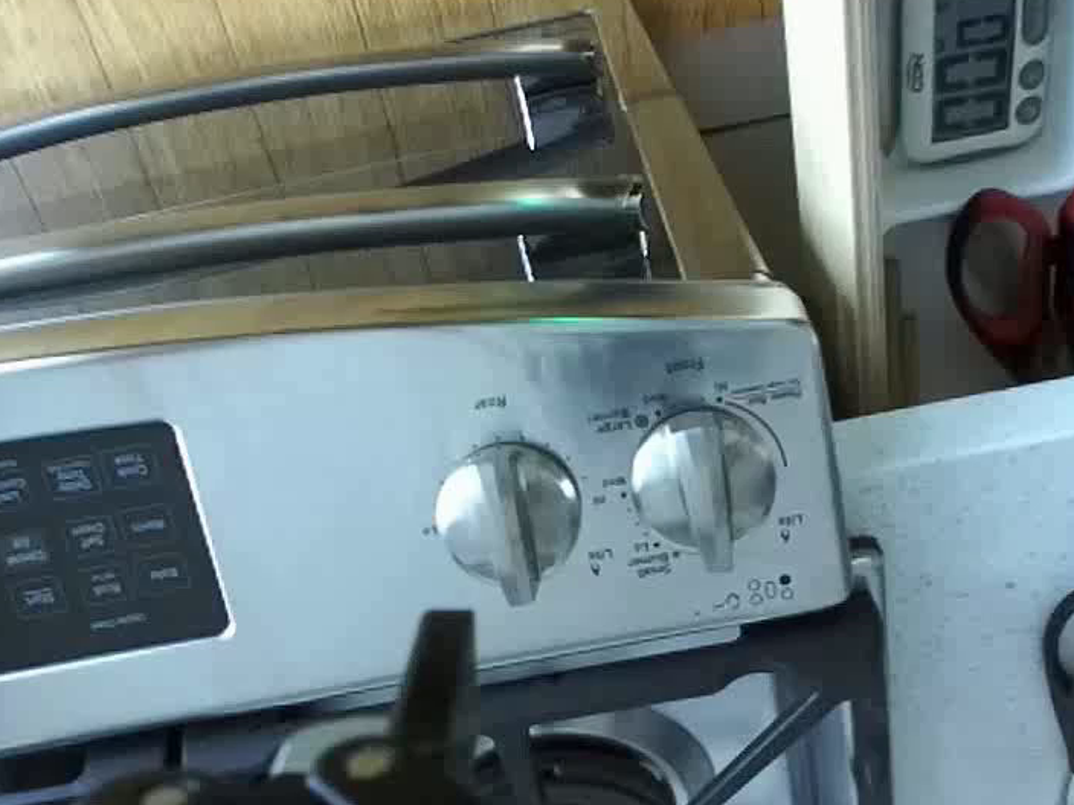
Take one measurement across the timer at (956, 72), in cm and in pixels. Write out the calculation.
Physical size ≈ 6.2 cm
Edge pixels: (902, 72), (1047, 72)
Size in pixels = 1047 − 902 = 145 px
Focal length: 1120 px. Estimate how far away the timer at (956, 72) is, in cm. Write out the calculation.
Depth = focal length × physical size ÷ size in pixels = 1120 × 6.2 ÷ 145 = 47.9 cm
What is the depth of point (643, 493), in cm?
38.4
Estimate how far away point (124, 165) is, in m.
0.802
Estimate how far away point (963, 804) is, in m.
0.524
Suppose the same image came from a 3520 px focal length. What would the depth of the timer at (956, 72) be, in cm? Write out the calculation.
Depth = focal length × physical size ÷ size in pixels = 3520 × 6.2 ÷ 145 = 150.5 cm
